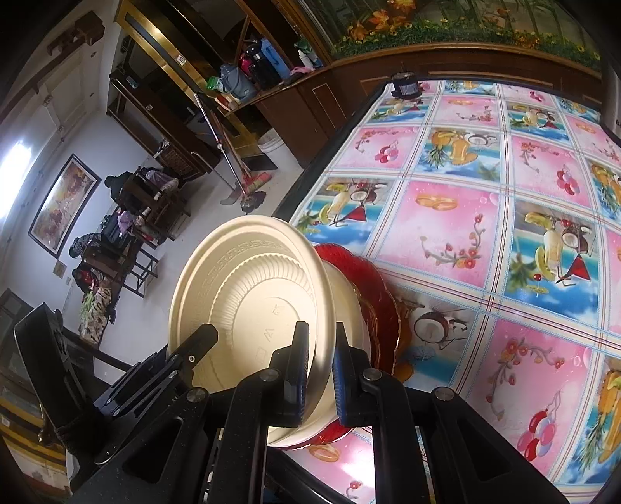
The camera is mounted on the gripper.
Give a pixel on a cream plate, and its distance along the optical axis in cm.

248,295, 18.6 cm

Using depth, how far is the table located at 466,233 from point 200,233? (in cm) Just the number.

245.0

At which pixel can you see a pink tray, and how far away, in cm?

no pink tray in view

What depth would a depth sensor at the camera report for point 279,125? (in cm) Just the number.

146.9

